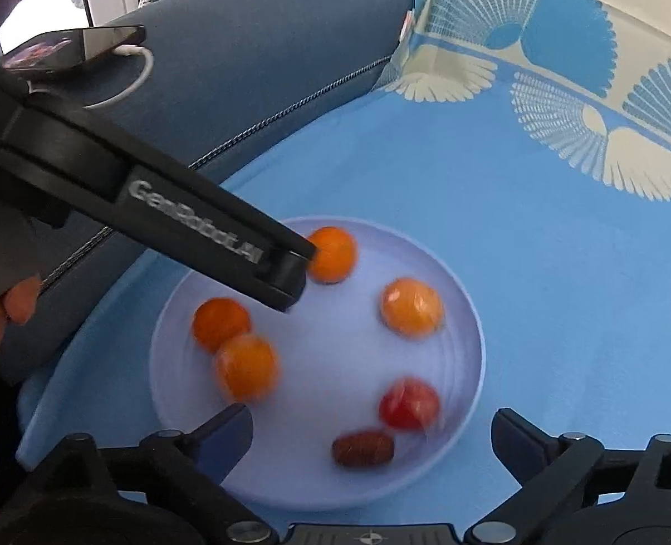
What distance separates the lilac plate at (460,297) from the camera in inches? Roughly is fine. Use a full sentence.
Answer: Seen from the camera, the lilac plate at (460,297) lies at a depth of 10 inches.
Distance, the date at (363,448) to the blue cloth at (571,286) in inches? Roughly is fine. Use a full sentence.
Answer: The real-world distance between the date at (363,448) and the blue cloth at (571,286) is approximately 8 inches.
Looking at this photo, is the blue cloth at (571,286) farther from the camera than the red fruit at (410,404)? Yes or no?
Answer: yes
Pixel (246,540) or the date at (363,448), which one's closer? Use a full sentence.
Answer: Between pixel (246,540) and the date at (363,448), the nearer to the camera turns out to be pixel (246,540).
